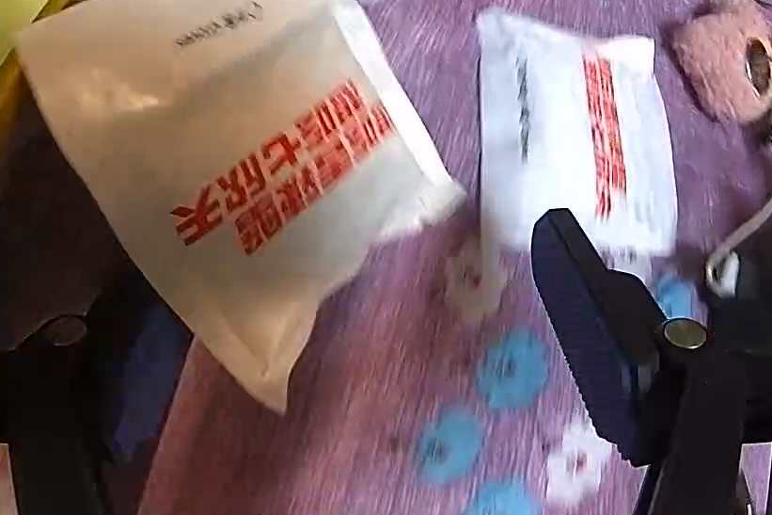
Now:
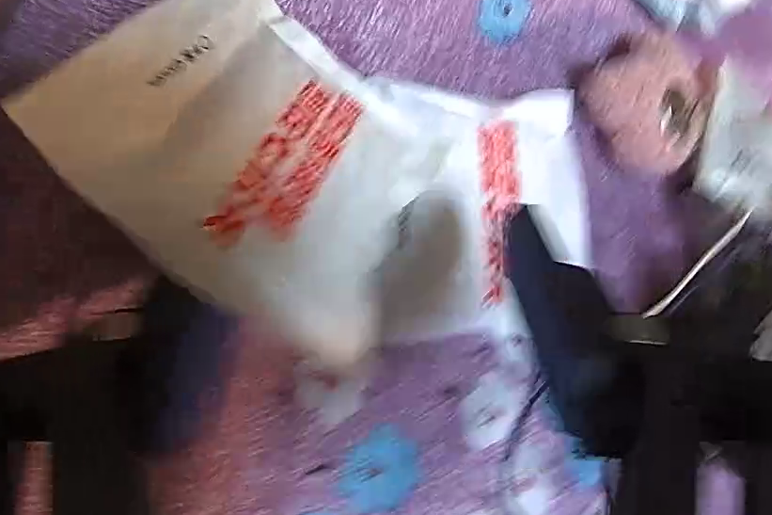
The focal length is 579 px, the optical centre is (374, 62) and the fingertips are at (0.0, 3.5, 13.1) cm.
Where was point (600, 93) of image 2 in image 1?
[689, 44]
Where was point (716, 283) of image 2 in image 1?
out of view
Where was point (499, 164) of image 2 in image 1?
[601, 93]
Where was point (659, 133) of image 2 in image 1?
[742, 82]
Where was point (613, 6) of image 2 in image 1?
out of view
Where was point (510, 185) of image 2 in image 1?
[610, 112]
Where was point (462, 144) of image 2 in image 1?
[570, 72]
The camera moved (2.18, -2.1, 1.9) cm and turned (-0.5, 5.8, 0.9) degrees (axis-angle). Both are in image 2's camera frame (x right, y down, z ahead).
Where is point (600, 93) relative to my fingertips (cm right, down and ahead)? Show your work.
In image 1: (689, 44)
Lens distortion: too large to triangulate
Depth ~ 18.6 cm
Right of the camera ~ 7.7 cm
Down from the camera ~ 1.1 cm
From the fingertips = (right, down, depth) - fingertips = (7.7, 1.1, 18.6) - (0.0, 3.5, 13.1) = (7.7, -2.4, 5.5) cm
Is that point where the fingertips would close? no
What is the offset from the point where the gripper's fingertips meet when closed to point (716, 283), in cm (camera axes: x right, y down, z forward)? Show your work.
In image 1: out of view, so can't triangulate
Depth ~ 14.0 cm
Right of the camera ~ 10.1 cm
Down from the camera ~ 6.5 cm
From the fingertips = (right, down, depth) - fingertips = (10.1, 6.5, 14.0) - (0.0, 3.5, 13.1) = (10.1, 3.0, 0.9) cm
Is that point where the fingertips would close? no
